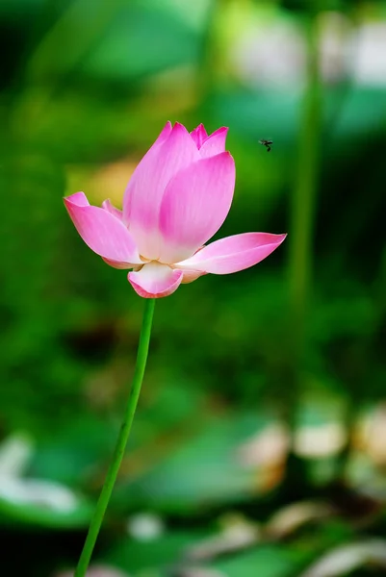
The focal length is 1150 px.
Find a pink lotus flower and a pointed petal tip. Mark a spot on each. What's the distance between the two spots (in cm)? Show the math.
Pink lotus flower: at (172, 216), depth ≈ 86.1 cm
Pointed petal tip: at (233, 253), depth ≈ 86.6 cm
Gap in the image plane ≈ 5.3 cm
Depth gap = 86.6 − 86.1 = 0.5 cm
Distance = √(gap in the image plane² + depth gap²) = √(5.3² + 0.5²) = 5.3 cm
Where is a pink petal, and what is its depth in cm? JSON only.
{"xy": [155, 186], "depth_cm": 87.7}
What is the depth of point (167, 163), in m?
0.88
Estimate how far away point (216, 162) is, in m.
0.85
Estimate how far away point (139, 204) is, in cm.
87.7
